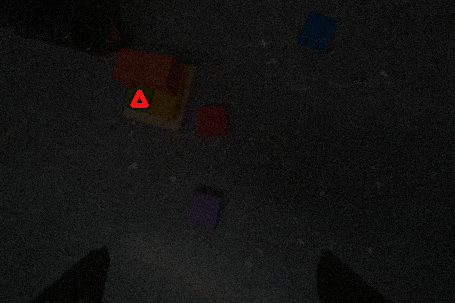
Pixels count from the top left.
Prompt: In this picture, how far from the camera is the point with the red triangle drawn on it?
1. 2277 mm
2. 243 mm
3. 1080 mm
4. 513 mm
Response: 2. 243 mm

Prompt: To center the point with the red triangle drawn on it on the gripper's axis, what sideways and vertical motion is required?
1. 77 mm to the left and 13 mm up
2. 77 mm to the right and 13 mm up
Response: 1. 77 mm to the left and 13 mm up

